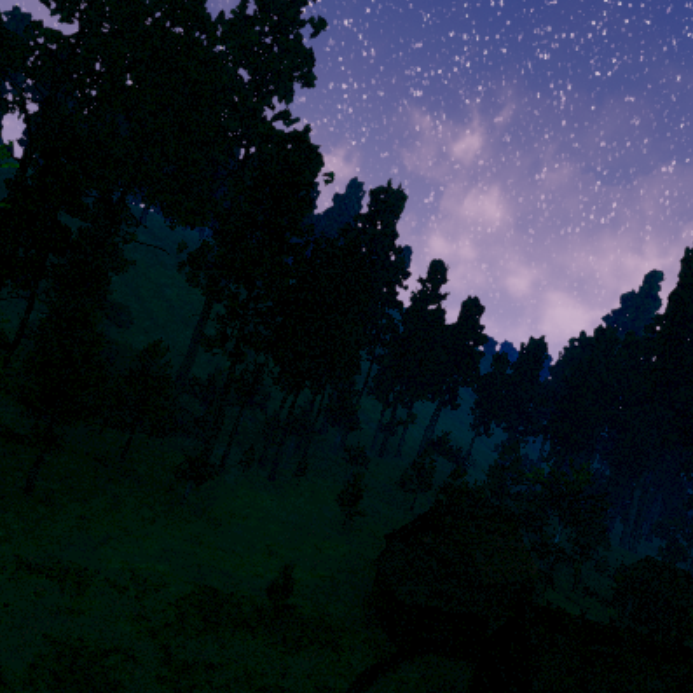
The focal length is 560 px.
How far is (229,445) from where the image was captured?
60735mm

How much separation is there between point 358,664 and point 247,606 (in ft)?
26.0

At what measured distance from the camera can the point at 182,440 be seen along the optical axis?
2602 inches

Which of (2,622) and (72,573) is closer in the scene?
(2,622)

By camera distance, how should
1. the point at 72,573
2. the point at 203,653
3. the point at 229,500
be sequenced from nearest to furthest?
the point at 203,653
the point at 72,573
the point at 229,500

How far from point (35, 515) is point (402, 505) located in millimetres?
48676

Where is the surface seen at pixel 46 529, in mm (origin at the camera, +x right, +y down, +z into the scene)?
(-19593, 12107, 37022)

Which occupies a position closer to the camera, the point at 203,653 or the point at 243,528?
the point at 203,653

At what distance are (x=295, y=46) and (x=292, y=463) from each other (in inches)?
2146

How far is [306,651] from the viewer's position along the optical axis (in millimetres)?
31423

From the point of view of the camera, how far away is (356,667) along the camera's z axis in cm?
3119

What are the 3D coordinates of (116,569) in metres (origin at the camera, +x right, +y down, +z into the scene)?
(-14.04, 13.78, 34.49)

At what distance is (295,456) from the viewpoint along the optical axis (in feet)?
261

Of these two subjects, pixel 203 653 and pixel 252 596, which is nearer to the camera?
pixel 203 653

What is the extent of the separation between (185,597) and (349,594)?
13.6m

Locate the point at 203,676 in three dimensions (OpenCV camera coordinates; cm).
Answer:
(-670, 1564, 2640)

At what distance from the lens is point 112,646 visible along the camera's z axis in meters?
26.8

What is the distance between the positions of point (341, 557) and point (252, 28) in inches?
2331

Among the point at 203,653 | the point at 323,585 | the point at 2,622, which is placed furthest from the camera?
the point at 323,585

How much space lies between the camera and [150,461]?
176 ft

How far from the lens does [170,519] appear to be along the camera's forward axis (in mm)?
45835

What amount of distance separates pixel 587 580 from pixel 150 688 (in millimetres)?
63678

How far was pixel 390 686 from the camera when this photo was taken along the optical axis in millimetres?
30630
